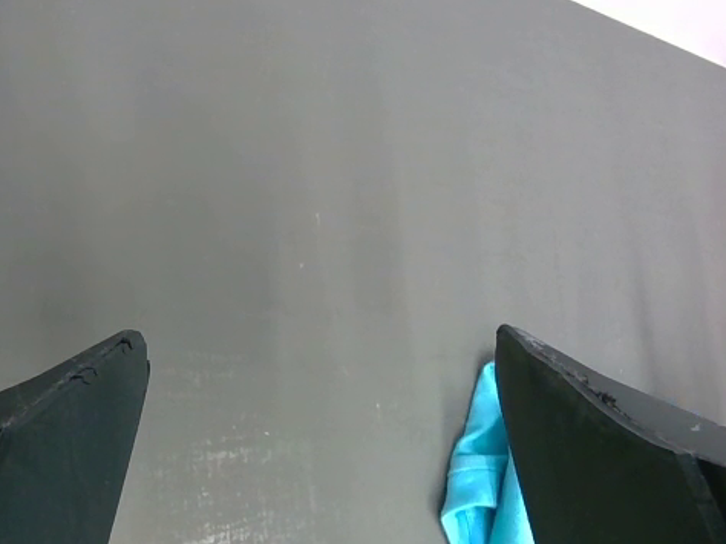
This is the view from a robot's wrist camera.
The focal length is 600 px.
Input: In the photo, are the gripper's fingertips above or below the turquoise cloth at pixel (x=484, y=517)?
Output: Above
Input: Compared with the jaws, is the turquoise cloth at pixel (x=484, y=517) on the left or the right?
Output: Right
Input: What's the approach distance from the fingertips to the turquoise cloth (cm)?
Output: 1.3 centimeters
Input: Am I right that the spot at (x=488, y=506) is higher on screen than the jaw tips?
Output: No
